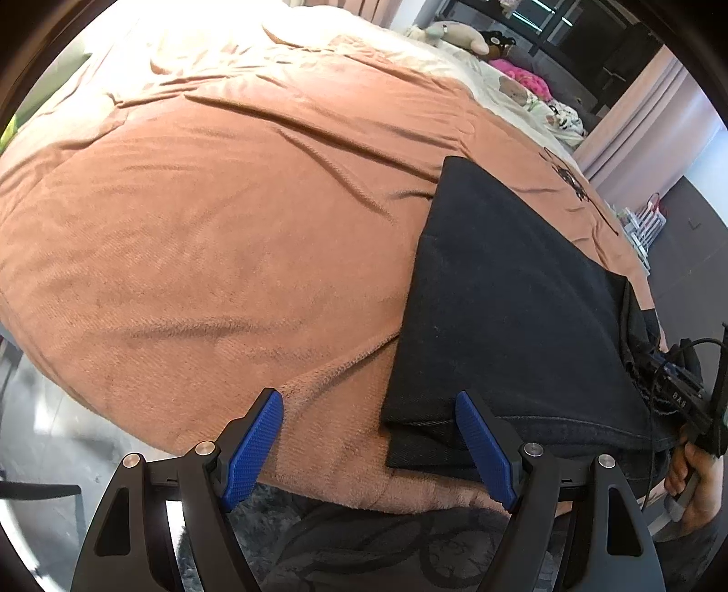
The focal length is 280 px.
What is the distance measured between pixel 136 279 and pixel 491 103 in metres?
1.147

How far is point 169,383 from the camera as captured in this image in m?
0.102

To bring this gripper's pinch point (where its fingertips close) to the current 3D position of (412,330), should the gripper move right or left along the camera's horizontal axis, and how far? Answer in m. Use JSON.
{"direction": "right", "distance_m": 0.026}

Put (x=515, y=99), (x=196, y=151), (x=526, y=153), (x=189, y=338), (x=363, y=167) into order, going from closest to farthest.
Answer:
1. (x=189, y=338)
2. (x=196, y=151)
3. (x=363, y=167)
4. (x=526, y=153)
5. (x=515, y=99)

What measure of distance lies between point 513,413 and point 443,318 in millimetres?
68

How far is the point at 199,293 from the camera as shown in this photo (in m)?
0.129

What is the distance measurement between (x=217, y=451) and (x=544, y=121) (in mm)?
1790

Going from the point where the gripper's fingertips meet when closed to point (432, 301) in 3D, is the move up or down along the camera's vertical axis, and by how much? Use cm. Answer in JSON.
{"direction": "up", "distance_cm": 4.1}

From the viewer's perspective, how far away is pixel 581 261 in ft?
0.866

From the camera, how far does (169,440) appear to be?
9.0cm

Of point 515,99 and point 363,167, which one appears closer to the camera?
point 363,167

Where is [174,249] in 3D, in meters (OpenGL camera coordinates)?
(-0.112, 0.037, -0.135)

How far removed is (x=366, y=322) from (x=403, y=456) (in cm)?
7.6

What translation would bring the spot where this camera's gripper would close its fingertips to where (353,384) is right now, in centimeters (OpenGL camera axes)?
(-0.5, -0.1, -0.7)

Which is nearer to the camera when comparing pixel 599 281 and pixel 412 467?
pixel 412 467

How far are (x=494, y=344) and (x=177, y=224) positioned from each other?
21.3 centimetres

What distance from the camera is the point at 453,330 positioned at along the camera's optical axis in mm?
155

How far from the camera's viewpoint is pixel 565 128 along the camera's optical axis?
102.0cm

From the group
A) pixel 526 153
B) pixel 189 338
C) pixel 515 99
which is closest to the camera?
pixel 189 338

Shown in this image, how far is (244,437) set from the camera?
0.257 ft

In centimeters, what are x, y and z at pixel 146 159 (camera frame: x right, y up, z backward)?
(-18.8, 13.2, -15.9)

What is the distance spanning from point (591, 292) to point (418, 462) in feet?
0.932

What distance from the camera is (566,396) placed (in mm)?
156

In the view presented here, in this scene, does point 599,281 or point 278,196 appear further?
point 599,281

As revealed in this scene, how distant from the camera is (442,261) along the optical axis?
0.603 feet

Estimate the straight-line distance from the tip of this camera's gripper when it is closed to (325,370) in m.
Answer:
0.020

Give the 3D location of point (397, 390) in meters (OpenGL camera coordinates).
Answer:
(0.016, -0.038, -0.133)
